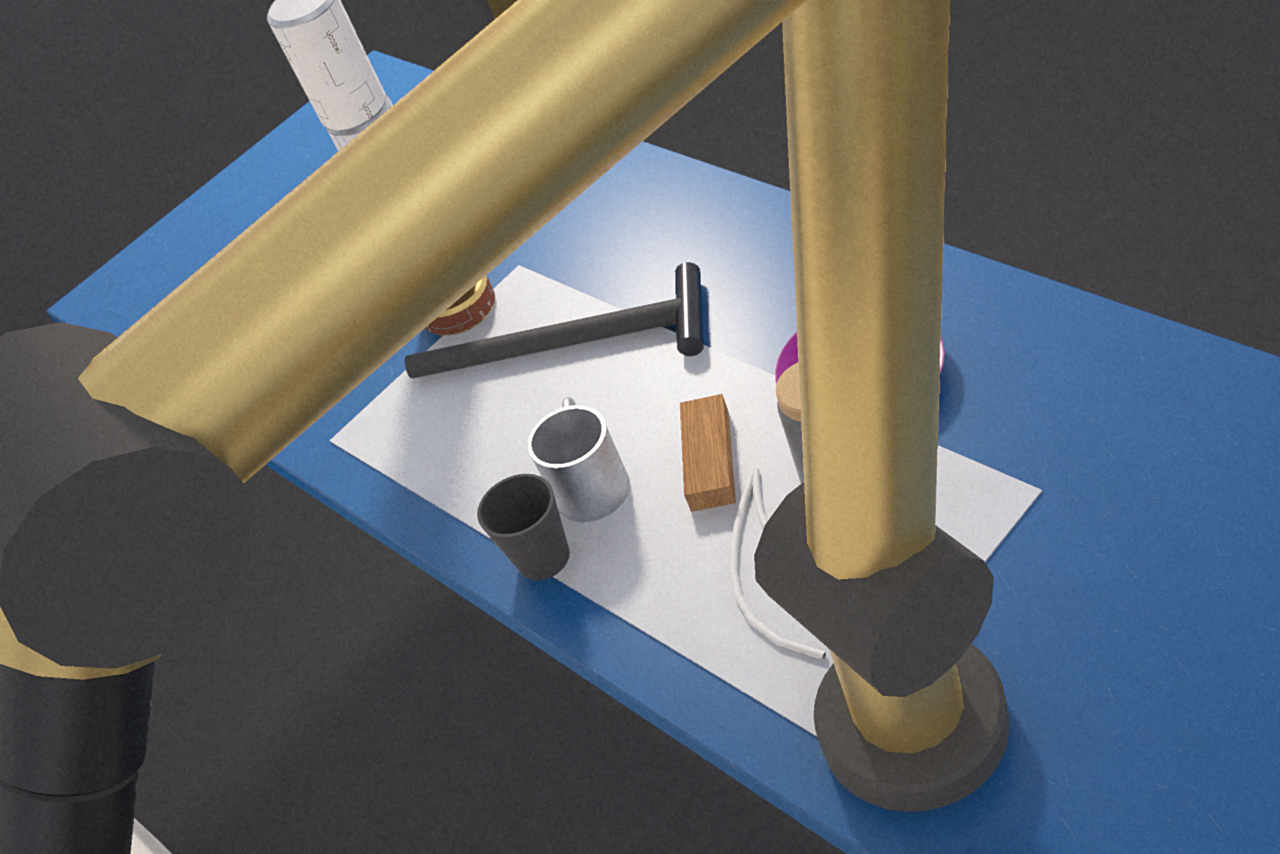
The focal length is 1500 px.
[request] How far back from the lens is the mug @ (585,477)? Use feet.
[reply] about 4.3ft
[request] Which object has the greater depth, the spot at (277,428) or the block @ (706,453)?
[reply] the block @ (706,453)
[request] Guess how far the can @ (328,61) is from the lens. Use feet.
[reply] about 4.4ft
[request] What's the camera depth reading for the hammer @ (580,331)? Use feet.
[reply] about 4.9ft
[request] distance camera the spot at (131,164)
Use feet.
[reply] about 12.3ft
